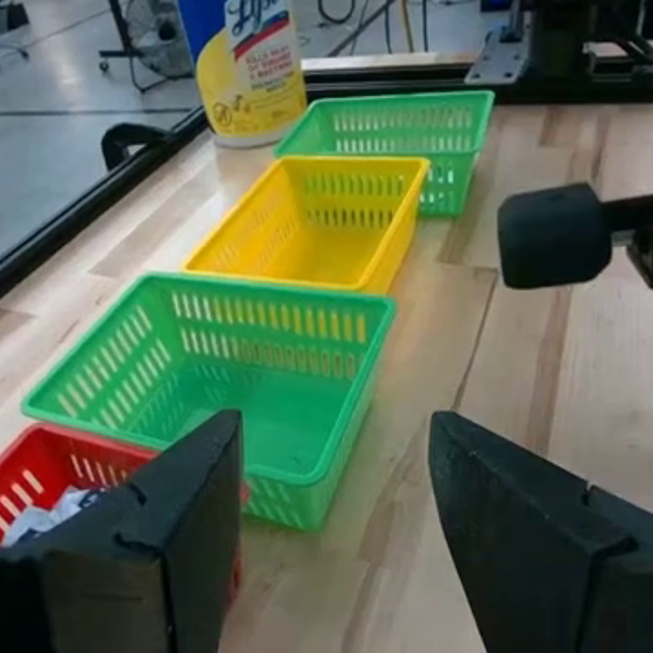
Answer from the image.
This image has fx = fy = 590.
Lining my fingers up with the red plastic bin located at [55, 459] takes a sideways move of 113 millimeters to the left.
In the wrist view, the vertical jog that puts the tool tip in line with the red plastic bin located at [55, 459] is 88 millimeters down.
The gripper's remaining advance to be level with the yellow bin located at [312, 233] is 347 millimeters.
